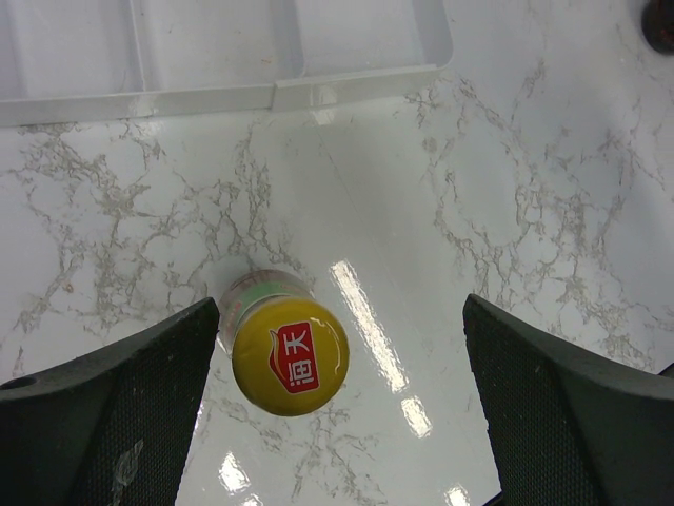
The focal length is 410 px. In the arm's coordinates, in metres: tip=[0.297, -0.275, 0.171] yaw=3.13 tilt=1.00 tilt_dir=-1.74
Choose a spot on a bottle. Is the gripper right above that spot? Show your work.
Bottle: pixel (654, 26)
Spot straight below the gripper: (290, 301)
Gap right in the image ≈ 0.334 m
Gap up in the image ≈ 0.254 m
Image right, in the arm's axes = (cos(yaw), sin(yaw)) = (cos(3.13), sin(3.13)) = (-1.000, 0.012)
Image up, in the arm's axes = (-sin(yaw), cos(yaw)) = (-0.012, -1.000)
Move = gap right · image right + gap up · image up = 0.334 · (-1.000, 0.012) + 0.254 · (-0.012, -1.000) = (-0.337, -0.250) m
Target = tip + move = (0.297, -0.275) + (-0.337, -0.250) = (-0.040, -0.525) m
Distance to move = √((-0.337)² + (-0.250)²) = 0.420 m
Lined up (within 0.02 m)? 0.420 ≥ 0.02, so no
